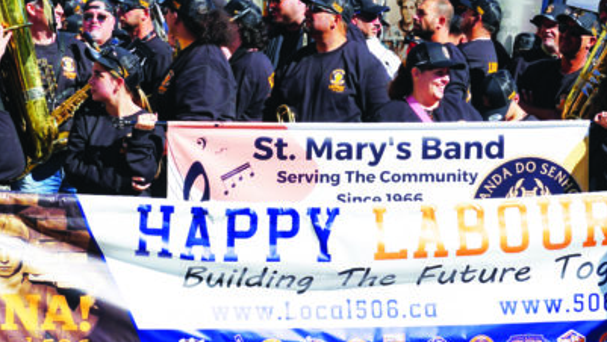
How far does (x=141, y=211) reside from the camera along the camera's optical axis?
21.7ft

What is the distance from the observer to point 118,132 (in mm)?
7168

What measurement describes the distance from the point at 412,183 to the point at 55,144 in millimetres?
1933

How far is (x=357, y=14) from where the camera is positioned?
11337 millimetres

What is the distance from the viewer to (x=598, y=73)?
27.0 ft

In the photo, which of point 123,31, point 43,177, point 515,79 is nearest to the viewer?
point 43,177

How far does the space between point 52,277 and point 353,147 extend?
183 centimetres

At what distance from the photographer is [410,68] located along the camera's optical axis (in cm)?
765

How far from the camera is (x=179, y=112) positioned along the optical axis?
7.56 meters

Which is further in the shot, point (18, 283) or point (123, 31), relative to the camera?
point (123, 31)

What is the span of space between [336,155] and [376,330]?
1.14m

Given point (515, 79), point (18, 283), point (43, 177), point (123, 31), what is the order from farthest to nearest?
point (123, 31) → point (515, 79) → point (43, 177) → point (18, 283)

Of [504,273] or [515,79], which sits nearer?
[504,273]

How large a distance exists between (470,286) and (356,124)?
1152 mm

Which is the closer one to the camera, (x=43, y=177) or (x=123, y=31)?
(x=43, y=177)

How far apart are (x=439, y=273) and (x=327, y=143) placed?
1.07 m

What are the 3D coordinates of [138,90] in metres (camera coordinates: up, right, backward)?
(0.42, -0.86, -7.31)

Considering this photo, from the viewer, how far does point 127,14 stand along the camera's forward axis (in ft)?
33.7

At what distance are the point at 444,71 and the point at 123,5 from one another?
3517 millimetres

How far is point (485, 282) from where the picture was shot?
6.84 m

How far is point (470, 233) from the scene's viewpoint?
6840 millimetres

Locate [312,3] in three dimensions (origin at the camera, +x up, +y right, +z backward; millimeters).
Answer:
(975, 53, -8150)

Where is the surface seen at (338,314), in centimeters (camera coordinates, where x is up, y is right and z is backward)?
(-68, 17, -672)
